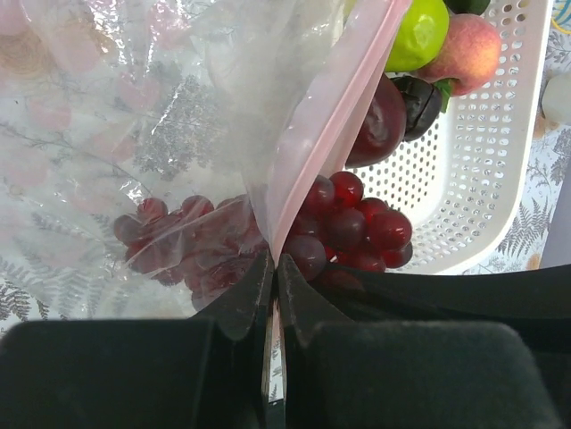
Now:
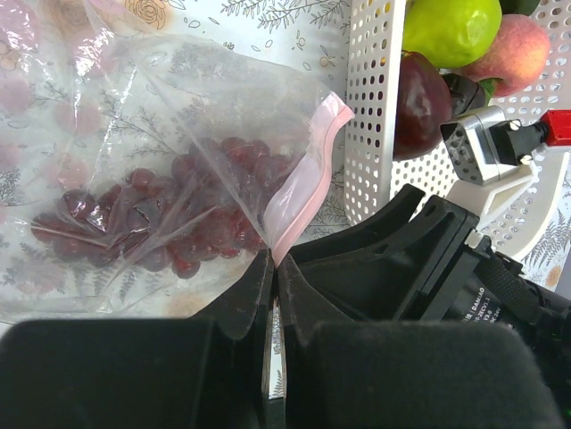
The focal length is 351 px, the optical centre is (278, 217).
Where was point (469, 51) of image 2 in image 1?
[420, 54]
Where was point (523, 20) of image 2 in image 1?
[473, 19]
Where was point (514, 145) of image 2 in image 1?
moved
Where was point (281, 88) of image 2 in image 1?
[234, 104]
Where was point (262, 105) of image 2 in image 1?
[216, 121]
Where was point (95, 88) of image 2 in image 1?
[41, 119]
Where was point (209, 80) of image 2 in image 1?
[158, 102]
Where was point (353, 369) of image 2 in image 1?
on the gripper
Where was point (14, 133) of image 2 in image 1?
out of view
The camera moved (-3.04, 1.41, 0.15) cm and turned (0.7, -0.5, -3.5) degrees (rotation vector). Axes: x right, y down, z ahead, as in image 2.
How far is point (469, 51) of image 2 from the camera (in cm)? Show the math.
Same point in image 1: (420, 54)
Lens distortion: small
Without the rotation = (420, 54) rotated by (-0.7, 0.5, 3.5) degrees = (432, 68)
Disparity in x = 432 - 469 = -37 px
Pixels from centre = 432 - 278 = 154 px
Depth = (focal length * move right - pixels from centre * move ahead) / disparity = (351 * (-3.04) - 154 * 0.15) / (-37) = (-1067.04 - 23.1) / (-37) = -1090.14 / (-37) = 29.5 cm
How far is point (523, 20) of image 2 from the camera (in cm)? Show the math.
Same point in image 1: (473, 19)
Lens distortion: small
Without the rotation = (473, 19) rotated by (-0.7, 0.5, 3.5) degrees = (487, 36)
Disparity in x = 487 - 523 = -36 px
Pixels from centre = 487 - 278 = 209 px
Depth = (focal length * move right - pixels from centre * move ahead) / disparity = (351 * (-3.04) - 209 * 0.15) / (-36) = (-1067.04 - 31.35) / (-36) = -1098.39 / (-36) = 30.5 cm
